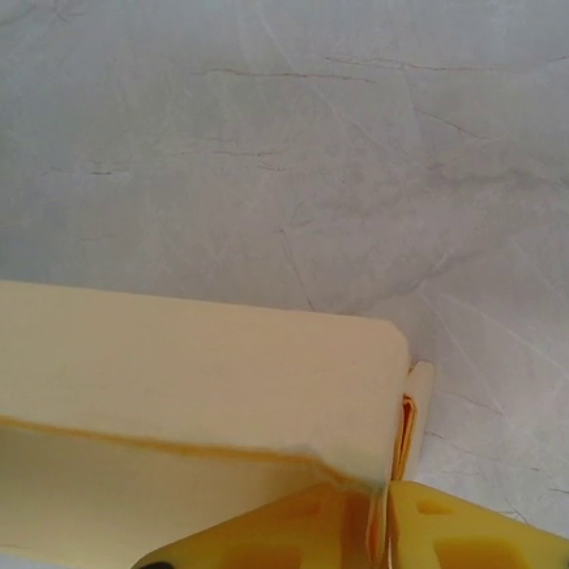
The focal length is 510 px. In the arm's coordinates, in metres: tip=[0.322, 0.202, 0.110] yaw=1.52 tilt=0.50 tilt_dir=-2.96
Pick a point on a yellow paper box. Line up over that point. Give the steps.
Yellow paper box: at (171, 379)
Where the gripper would land: (368, 508)
Gap right in the picture ≈ -0.036 m
Gap up in the picture ≈ 0.023 m
Picture right, in the arm's axes = (cos(yaw), sin(yaw)) = (cos(1.52), sin(1.52)) = (0.051, 0.999)
Picture up, in the arm's axes = (-sin(yaw), cos(yaw)) = (-0.999, 0.051)
Move = gap right * picture right + gap up * picture up = -0.036 * (0.051, 0.999) + 0.023 * (-0.999, 0.051) = (-0.025, -0.035) m
Goal = tip + move = (0.322, 0.202) + (-0.025, -0.035) = (0.297, 0.167) m
Length of the move = sqrt((-0.025)^2 + (-0.035)^2) = 0.043 m
Lined up before moving (within 0.02 m)? 0.043 >= 0.02, so no
